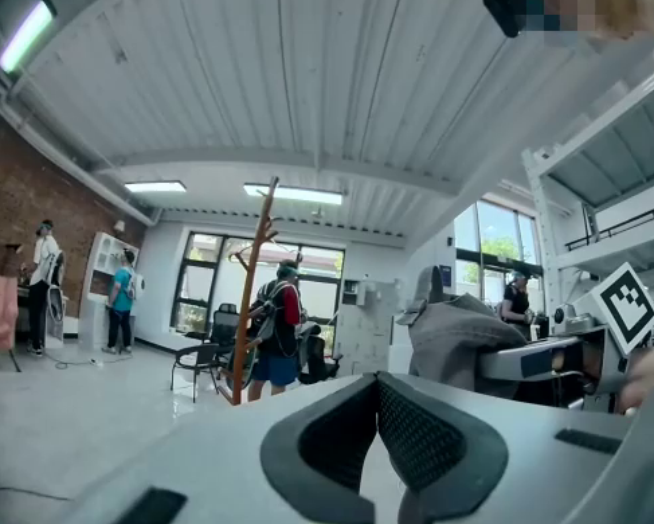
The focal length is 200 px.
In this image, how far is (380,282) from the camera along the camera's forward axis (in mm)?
3442

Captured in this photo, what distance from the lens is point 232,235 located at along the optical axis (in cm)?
437.5

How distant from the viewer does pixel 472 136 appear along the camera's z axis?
1469mm

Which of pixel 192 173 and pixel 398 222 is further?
pixel 398 222

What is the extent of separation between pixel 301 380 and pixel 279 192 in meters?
2.329

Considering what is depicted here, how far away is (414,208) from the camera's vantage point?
9.797 ft

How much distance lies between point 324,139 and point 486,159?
1.685 m

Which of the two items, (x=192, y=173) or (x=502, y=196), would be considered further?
(x=502, y=196)

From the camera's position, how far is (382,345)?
3.169m

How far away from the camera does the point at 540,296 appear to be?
4155 millimetres

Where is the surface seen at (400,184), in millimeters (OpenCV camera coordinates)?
(827, -911, 2168)

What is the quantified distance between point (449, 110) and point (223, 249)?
14.685ft

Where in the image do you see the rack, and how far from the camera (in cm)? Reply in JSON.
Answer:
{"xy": [246, 298], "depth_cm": 75.0}

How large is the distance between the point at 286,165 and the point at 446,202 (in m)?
2.036

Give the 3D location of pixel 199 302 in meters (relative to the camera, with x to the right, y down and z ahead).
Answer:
(-2.697, 0.818, 4.020)

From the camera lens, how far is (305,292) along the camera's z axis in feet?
13.376

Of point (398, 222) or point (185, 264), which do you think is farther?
point (185, 264)

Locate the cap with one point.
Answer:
(450, 340)

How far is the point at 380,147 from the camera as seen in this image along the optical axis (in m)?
1.963
